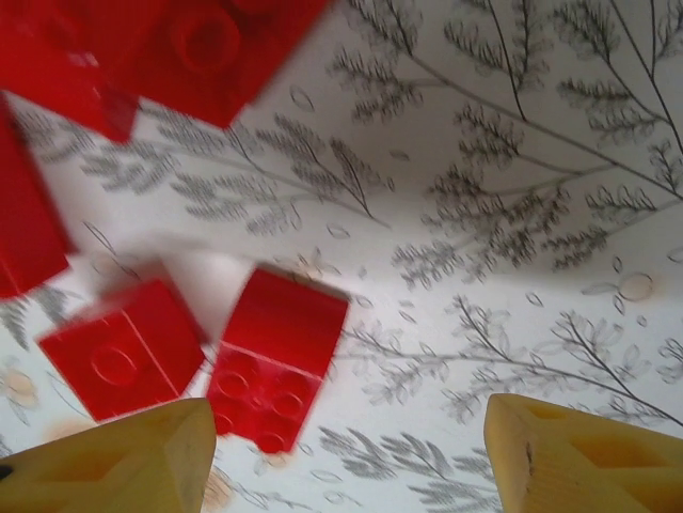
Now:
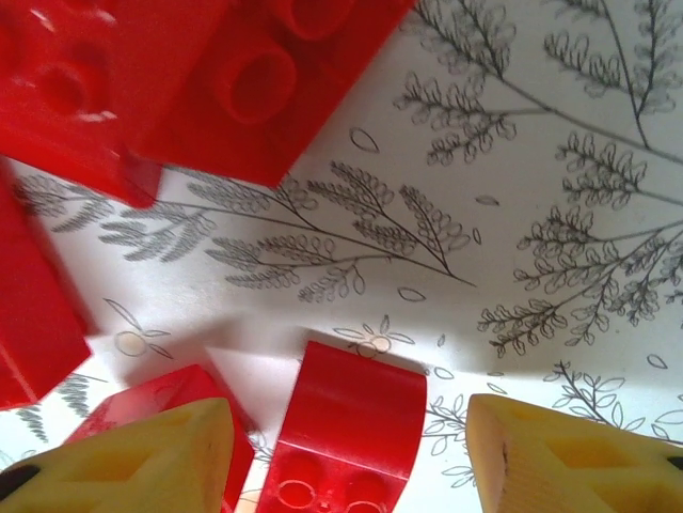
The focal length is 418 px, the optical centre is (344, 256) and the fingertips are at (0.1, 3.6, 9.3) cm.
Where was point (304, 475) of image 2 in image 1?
[241, 370]
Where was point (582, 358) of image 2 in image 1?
[475, 294]
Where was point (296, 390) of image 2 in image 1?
[238, 302]
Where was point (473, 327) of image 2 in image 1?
[388, 263]
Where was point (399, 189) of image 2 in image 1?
[329, 142]
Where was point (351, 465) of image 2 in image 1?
[280, 367]
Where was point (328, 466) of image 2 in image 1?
[261, 366]
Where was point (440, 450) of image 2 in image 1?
[361, 369]
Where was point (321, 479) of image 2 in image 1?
[255, 375]
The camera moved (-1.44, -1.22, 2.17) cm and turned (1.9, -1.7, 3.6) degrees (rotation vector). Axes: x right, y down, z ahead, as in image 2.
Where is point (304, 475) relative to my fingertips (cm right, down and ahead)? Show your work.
Same point in image 1: (241, 370)
Lens distortion: small
Without the rotation = (241, 370) rotated by (-1.9, 1.7, -3.6) degrees = (261, 390)
Disparity in y = 390 − 475 = -85 px
Pixels from centre = 390 − 256 = 134 px
Depth = (focal length × move down − pixels from centre × move ahead) ÷ disparity = (418 × (-1.22) − 134 × 2.17) ÷ (-85) = (-509.96 − 290.78) ÷ (-85) = -800.74 ÷ (-85) = 9.4 cm
Right of the camera = (x − centre x) × depth ÷ focal length = (304 − 344) × 9.4 ÷ 418 = -0.9 cm
Down from the camera = (y − centre y) × depth ÷ focal length = (475 − 256) × 9.4 ÷ 418 = 4.9 cm
From the fingertips = (right, down, depth) − fingertips = (-0.9, 4.9, 9.4) − (0.1, 3.6, 9.3) = (-1.0, 1.3, 0.1) cm
If I closed now, would that point be between the fingertips? maybe
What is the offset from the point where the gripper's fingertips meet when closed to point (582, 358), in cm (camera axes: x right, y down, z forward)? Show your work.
Same point in image 1: (475, 294)
Lens distortion: small
Without the rotation = (475, 294) rotated by (-1.9, 1.7, -3.6) degrees = (492, 300)
Disparity in x = 492 − 582 = -90 px
Pixels from centre = 492 − 344 = 148 px
Depth = (focal length × move right − pixels from centre × move ahead) ÷ disparity = (418 × (-1.44) − 148 × 2.17) ÷ (-90) = (-601.92 − 321.16) ÷ (-90) = -923.08 ÷ (-90) = 10.3 cm
Right of the camera = (x − centre x) × depth ÷ focal length = (582 − 344) × 10.3 ÷ 418 = 5.9 cm
Down from the camera = (y − centre y) × depth ÷ focal length = (358 − 256) × 10.3 ÷ 418 = 2.5 cm
From the fingertips = (right, down, depth) − fingertips = (5.9, 2.5, 10.3) − (0.1, 3.6, 9.3) = (5.8, -1.1, 1.0) cm
If I closed now, would that point be between the fingertips? no
